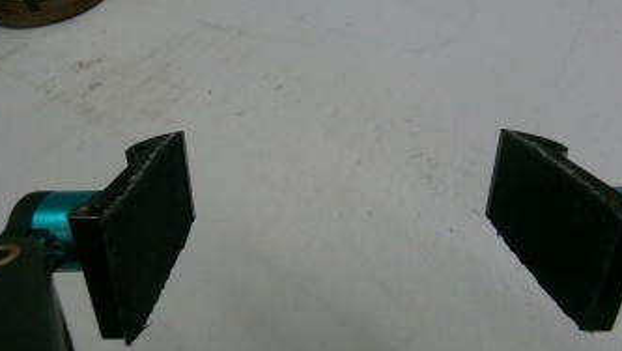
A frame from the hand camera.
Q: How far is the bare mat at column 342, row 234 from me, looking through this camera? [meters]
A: 0.187 meters
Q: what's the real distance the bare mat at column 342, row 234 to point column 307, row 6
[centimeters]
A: 21.7 centimeters
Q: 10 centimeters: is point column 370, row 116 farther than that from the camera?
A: yes
